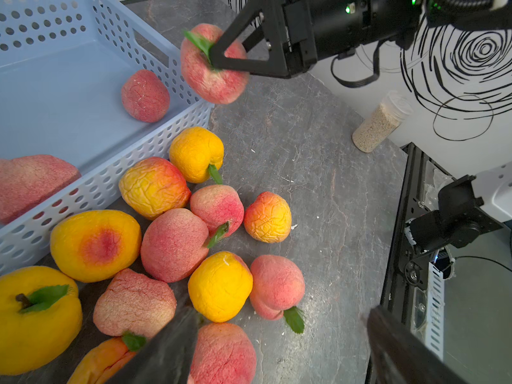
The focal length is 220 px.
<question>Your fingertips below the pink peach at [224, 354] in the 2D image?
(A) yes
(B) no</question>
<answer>B</answer>
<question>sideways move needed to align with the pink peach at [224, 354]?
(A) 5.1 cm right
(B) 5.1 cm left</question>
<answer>B</answer>
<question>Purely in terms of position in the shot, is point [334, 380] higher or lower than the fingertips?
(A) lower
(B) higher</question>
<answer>A</answer>
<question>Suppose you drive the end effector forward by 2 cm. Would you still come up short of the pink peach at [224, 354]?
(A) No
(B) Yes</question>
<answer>B</answer>
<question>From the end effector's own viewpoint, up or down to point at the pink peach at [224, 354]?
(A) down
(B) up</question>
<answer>A</answer>
